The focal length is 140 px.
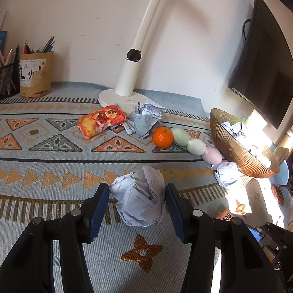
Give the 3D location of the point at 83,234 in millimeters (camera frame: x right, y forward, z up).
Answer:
(-34, 59, -48)

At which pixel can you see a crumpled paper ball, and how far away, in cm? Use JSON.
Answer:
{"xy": [140, 196], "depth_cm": 9.6}

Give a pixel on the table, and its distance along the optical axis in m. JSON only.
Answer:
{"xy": [24, 157], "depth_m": 0.134}

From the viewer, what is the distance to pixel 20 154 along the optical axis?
133 millimetres

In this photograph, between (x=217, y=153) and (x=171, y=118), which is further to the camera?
(x=171, y=118)

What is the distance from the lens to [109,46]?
12.07 inches

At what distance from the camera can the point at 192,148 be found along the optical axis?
0.242m

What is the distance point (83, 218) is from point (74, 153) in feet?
0.421

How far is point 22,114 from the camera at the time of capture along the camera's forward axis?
191 mm

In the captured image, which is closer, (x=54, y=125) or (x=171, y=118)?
(x=54, y=125)

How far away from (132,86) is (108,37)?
167mm

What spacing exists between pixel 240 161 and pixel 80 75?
1.523ft

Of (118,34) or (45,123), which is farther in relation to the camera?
(118,34)

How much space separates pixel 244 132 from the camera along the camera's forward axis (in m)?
0.276

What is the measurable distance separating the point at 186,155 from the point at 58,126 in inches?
9.52

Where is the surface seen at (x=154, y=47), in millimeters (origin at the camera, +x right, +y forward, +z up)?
(30, 344, 301)

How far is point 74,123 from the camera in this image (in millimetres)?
225

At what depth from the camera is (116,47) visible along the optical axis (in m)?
0.314

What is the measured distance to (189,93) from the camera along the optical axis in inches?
19.38
